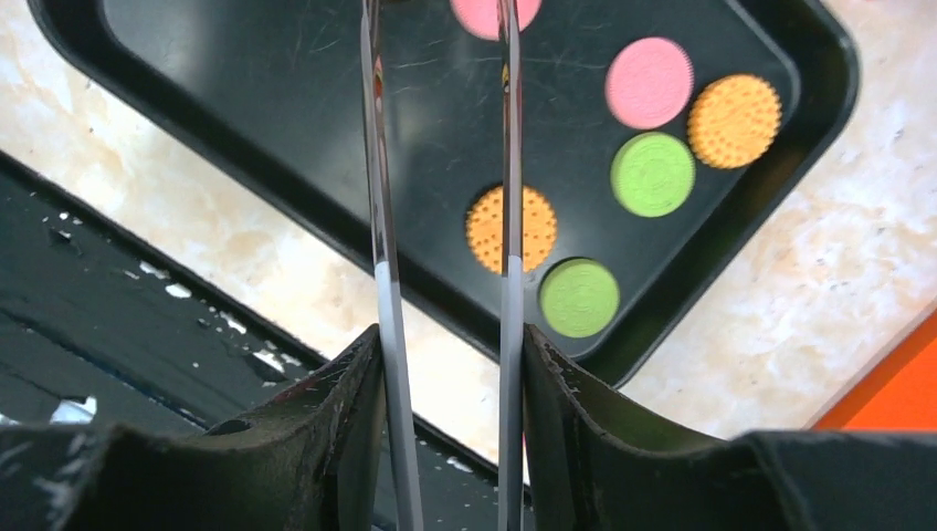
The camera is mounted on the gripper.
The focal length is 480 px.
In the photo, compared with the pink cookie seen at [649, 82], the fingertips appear lower.
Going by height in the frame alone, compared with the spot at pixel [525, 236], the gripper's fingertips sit lower.
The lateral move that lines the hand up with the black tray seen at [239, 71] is 10.8 cm to the left.
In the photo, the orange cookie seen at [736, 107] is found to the right of the gripper.
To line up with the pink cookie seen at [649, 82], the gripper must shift right.
